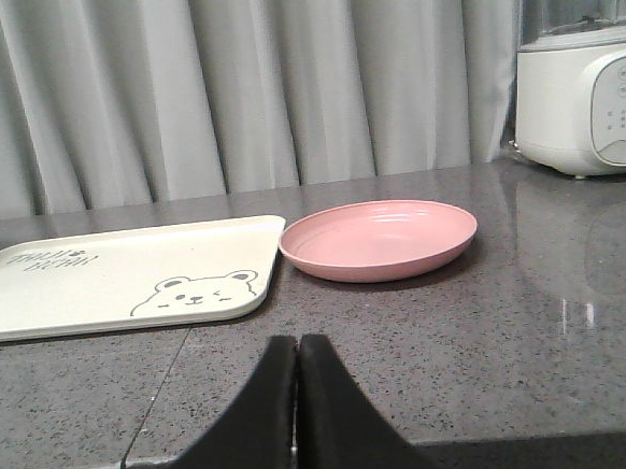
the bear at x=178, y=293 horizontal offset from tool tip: 11.2 cm to the left
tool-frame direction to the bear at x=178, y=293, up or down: down
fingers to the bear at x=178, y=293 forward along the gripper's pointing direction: 36.0 cm
